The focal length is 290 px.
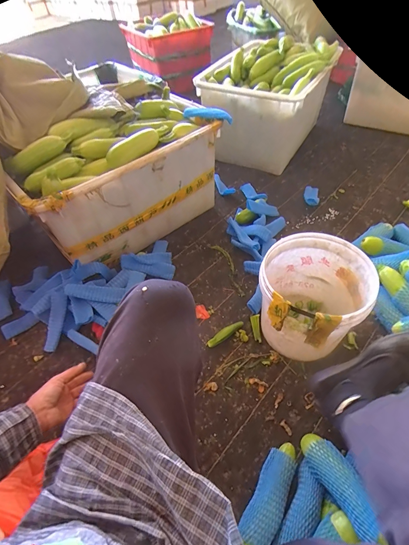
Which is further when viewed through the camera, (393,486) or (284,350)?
(284,350)

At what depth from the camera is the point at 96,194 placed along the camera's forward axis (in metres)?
0.795

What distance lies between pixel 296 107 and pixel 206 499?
1265mm

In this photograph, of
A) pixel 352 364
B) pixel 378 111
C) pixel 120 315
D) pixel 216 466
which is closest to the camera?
pixel 120 315

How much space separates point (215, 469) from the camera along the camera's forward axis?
0.645 meters

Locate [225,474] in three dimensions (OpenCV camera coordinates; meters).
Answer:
(0.047, 0.450, 0.636)

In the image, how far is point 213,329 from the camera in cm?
86.3

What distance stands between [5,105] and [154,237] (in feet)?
1.849

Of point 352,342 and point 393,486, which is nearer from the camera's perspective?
point 393,486

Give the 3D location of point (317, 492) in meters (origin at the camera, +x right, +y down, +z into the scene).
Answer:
(0.229, 0.445, 0.576)

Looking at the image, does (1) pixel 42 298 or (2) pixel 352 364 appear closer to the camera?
(2) pixel 352 364

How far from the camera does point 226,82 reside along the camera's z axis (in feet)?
4.258

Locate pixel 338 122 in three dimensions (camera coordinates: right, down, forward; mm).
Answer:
(777, -867, 1668)

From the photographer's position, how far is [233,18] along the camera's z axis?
203.0 cm

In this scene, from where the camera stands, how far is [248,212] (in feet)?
3.555

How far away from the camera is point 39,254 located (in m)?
1.150

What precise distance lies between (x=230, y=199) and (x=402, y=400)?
3.257 ft

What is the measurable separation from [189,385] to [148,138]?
2.495 ft

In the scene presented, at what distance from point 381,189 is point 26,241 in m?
1.515

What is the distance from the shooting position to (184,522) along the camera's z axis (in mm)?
290

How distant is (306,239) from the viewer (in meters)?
0.745

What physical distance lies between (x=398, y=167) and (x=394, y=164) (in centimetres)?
3.6

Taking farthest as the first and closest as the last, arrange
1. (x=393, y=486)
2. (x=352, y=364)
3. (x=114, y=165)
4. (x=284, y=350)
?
(x=114, y=165)
(x=284, y=350)
(x=352, y=364)
(x=393, y=486)
